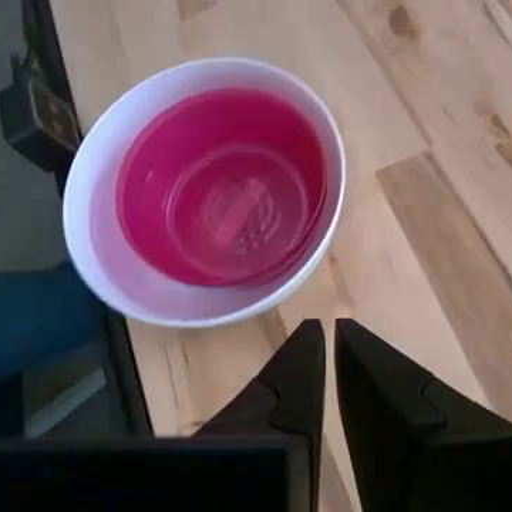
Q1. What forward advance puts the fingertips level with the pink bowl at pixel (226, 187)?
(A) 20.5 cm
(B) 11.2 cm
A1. (A)

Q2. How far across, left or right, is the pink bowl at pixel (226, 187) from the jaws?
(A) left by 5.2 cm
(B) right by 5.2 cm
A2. (A)

